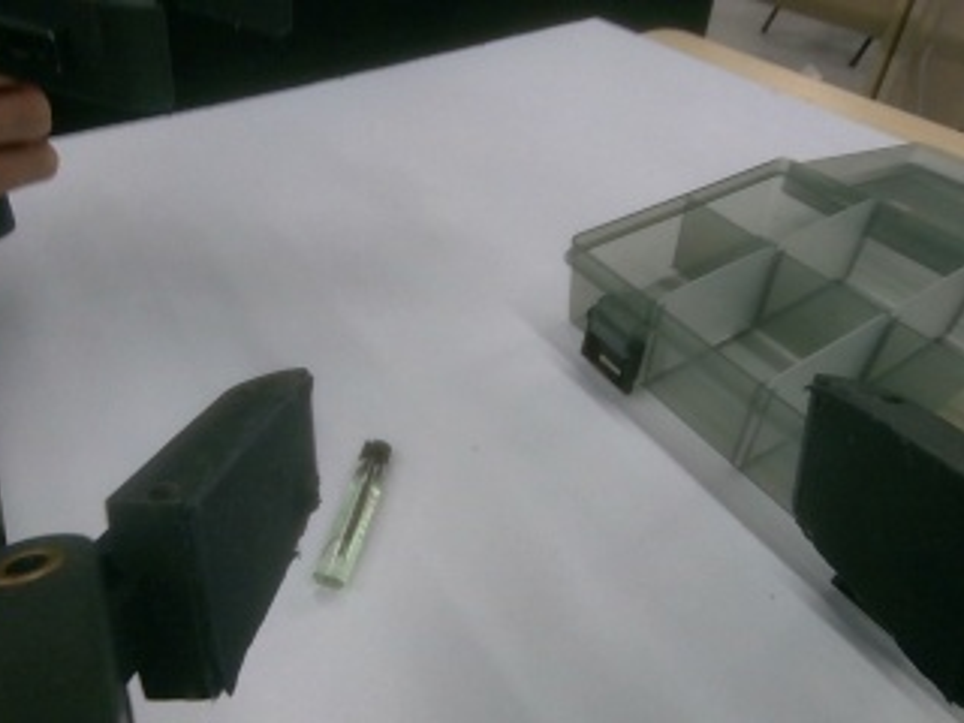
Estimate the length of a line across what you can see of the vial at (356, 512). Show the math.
Real size ~ 5.0 cm
Edges: (329, 586), (383, 442)
Size in pixels = sqrt((383 - 329)**2 + (586 - 442)**2) = 154 px
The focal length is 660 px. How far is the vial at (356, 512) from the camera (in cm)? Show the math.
Distance from the camera = focal length * real size / size in pixels = 660 * 5.0 / 154 = 21.4 cm
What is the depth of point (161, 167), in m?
0.379
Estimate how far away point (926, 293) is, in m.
0.229
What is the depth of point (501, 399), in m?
0.248
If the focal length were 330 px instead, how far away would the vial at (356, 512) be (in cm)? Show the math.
Distance from the camera = focal length * real size / size in pixels = 330 * 5.0 / 154 = 10.7 cm
